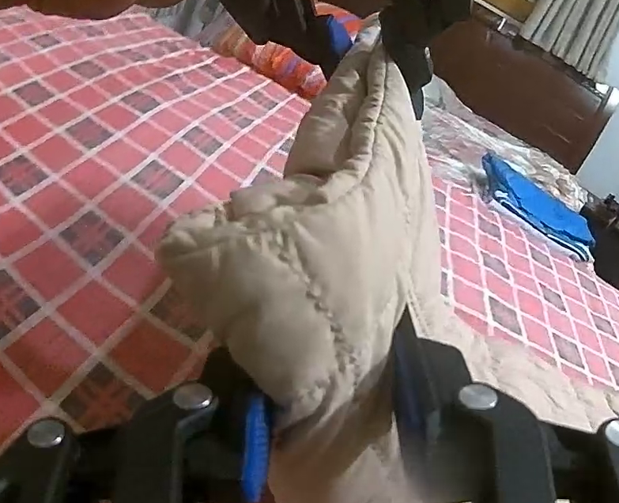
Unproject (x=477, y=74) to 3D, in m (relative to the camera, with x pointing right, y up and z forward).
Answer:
(0.929, 0.964, 2.449)

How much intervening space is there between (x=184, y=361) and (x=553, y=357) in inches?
14.86

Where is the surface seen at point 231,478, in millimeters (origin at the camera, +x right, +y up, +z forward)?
(-12, -35, 68)

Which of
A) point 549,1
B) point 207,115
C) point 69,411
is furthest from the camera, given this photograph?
point 549,1

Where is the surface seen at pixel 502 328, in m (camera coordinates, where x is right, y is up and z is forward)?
(0.193, -0.082, 0.462)

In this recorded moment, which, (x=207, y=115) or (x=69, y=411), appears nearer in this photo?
(x=69, y=411)

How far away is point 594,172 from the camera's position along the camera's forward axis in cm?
247.8

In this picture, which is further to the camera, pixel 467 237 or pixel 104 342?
pixel 467 237

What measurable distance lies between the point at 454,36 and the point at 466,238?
2265 millimetres

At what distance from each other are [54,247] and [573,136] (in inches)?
106.25

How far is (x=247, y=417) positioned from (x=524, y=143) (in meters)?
2.62

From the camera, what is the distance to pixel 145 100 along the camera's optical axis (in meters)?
0.51

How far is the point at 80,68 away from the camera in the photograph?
19.43 inches

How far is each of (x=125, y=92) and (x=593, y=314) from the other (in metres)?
0.65

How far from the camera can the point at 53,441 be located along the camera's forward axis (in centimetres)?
6.6

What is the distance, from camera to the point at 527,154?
7.281 feet

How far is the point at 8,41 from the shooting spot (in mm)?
464

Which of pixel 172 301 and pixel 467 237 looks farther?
pixel 467 237

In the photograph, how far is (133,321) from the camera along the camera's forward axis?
29.7cm

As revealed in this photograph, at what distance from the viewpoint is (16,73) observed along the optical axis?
42.8 cm

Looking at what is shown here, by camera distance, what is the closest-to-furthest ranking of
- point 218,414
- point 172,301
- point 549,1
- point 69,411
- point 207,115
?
point 218,414, point 69,411, point 172,301, point 207,115, point 549,1

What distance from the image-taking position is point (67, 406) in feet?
0.76

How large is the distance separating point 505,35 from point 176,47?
7.361ft
